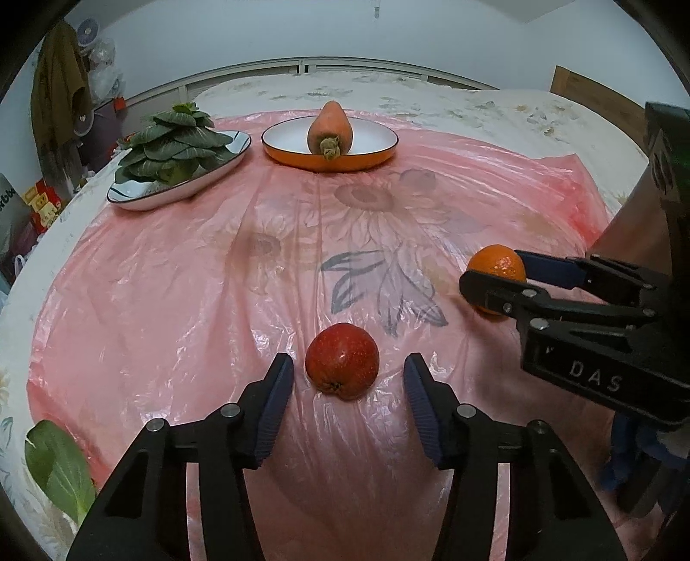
camera to the pink plastic sheet at column 173, row 294 distance pls
Reply in plain English. -> The pink plastic sheet at column 173, row 294 appears at a camera distance of 13.4 centimeters.
how much deeper in the frame is the spot at column 310, row 246 than the spot at column 375, row 442
Reply in plain English. -> The distance from the camera to the spot at column 310, row 246 exceeds that to the spot at column 375, row 442 by 6.7 centimeters.
Of the red apple at column 342, row 367 and the spot at column 235, row 453, which sits deeper in the scene? Reply in plain English. -> Comparing the red apple at column 342, row 367 with the spot at column 235, row 453, the object at greater depth is the red apple at column 342, row 367.
